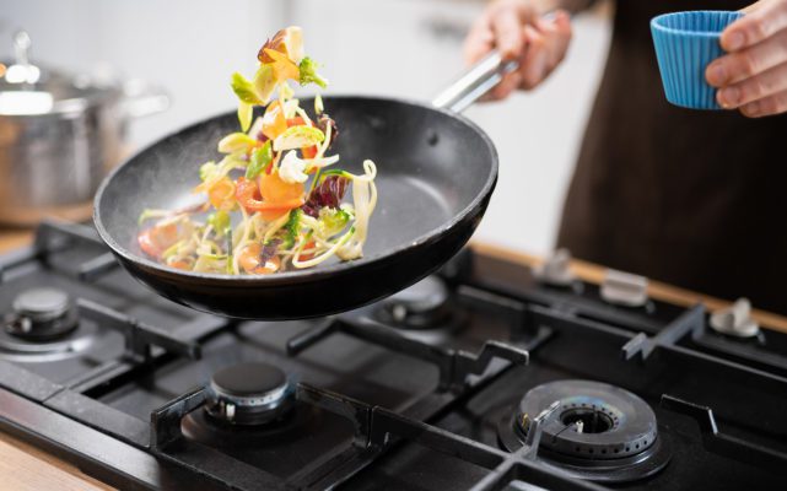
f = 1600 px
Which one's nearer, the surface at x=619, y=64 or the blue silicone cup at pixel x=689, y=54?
the blue silicone cup at pixel x=689, y=54
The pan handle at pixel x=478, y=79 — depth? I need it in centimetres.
126.7 cm
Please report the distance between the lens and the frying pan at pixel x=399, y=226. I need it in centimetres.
121.3 cm
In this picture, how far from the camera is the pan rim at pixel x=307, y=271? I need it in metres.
1.012 m
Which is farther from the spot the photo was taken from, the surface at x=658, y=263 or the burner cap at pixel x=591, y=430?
the surface at x=658, y=263
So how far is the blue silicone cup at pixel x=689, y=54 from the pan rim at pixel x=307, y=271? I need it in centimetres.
30.6 cm
